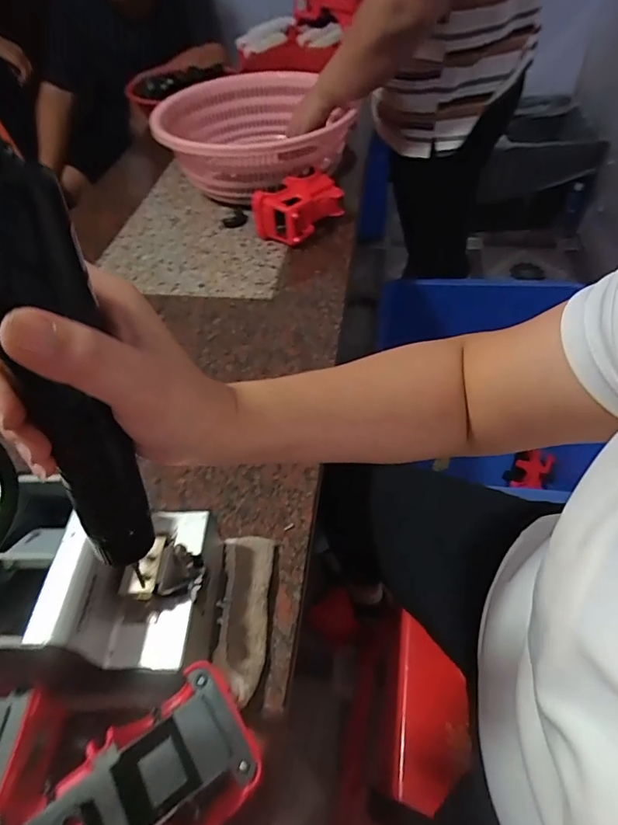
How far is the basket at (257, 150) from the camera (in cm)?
91.5
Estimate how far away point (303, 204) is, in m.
0.78
